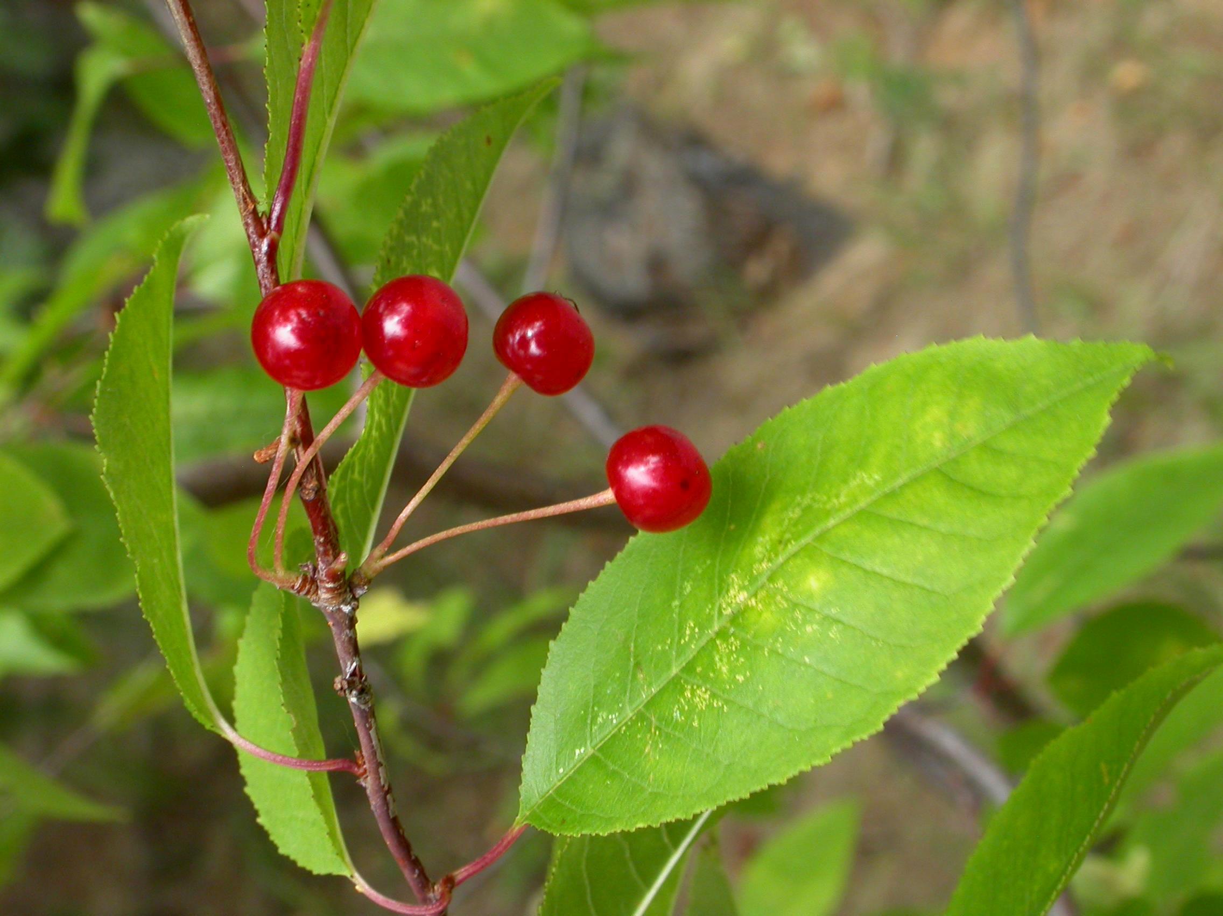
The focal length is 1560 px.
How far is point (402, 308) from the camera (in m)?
0.12
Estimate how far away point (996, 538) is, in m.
0.12
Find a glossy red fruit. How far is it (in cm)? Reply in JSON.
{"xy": [306, 334], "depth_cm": 11.3}
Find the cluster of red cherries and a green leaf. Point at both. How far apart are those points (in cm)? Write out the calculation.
Cluster of red cherries: at (434, 352), depth ≈ 11.9 cm
Green leaf: at (812, 584), depth ≈ 12.1 cm
Difference across the image ≈ 3.4 cm
Depth difference = 12.1 − 11.9 = 0.2 cm
Straight-line distance = √(difference across the image² + depth difference²) = √(3.4² + 0.2²) = 3.4 cm
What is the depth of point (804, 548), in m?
0.12
